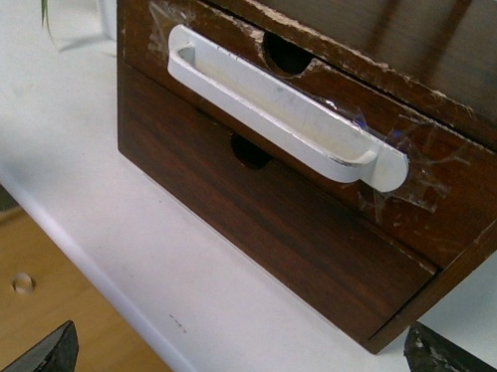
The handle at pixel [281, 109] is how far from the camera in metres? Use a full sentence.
The picture puts the handle at pixel [281, 109] at a depth of 0.271 metres.
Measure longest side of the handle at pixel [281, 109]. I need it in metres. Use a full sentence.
Judging from the image, the handle at pixel [281, 109] is about 0.185 metres long.
